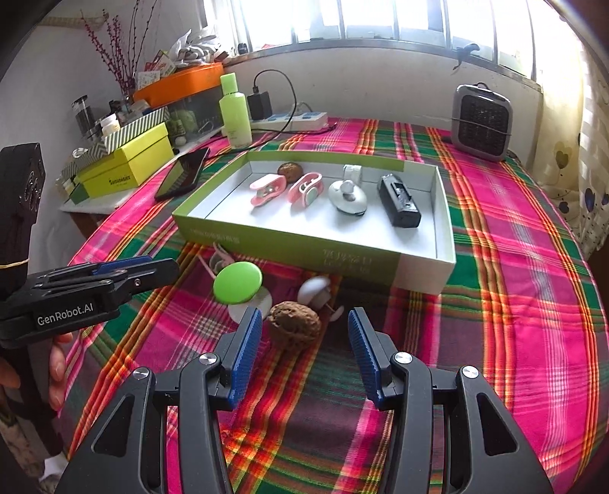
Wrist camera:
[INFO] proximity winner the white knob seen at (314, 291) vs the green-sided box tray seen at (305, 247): white knob
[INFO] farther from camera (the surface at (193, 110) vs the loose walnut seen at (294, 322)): surface at (193, 110)
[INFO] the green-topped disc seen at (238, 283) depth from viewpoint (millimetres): 142
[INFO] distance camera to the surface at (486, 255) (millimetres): 163
